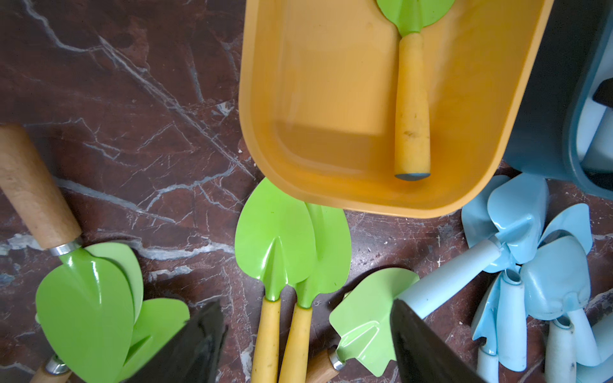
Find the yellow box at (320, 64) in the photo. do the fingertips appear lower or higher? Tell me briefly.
The fingertips are lower in the photo.

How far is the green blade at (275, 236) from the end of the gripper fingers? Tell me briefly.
9.9 cm.

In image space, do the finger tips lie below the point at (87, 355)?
No.

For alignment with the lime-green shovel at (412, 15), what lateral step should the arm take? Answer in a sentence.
I'd say 8.1 cm to the right.

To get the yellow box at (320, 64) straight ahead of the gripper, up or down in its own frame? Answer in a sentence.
In the gripper's own frame, pointing straight at the yellow box at (320, 64) requires the gripper to move up.

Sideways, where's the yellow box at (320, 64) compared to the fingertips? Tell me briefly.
Roughly 1.2 cm to the right for the yellow box.

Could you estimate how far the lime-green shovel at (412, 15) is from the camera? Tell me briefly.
16.3 cm.

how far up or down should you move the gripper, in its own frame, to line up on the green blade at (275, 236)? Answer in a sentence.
The TCP, moving up or down in the gripper's own frame to center on the green blade at (275, 236), needs to go 3.1 cm down.

